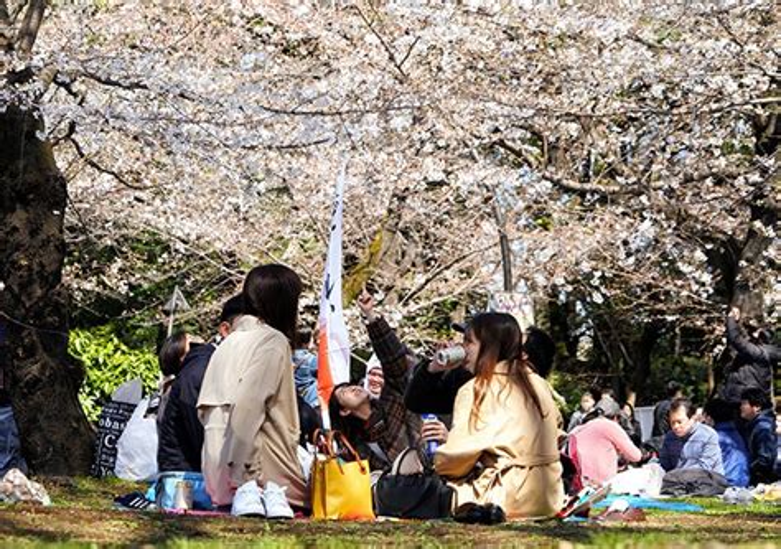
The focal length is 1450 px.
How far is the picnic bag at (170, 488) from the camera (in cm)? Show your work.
Edge pixels: (146, 496), (209, 495)
Physical size ≈ 32.3 cm
Size in pixels = sqrt((209 - 146)^2 + (496 - 495)^2) = 63 px
Depth = focal length * physical size / size in pixels = 1450 * 32.3 / 63 = 743.4 cm
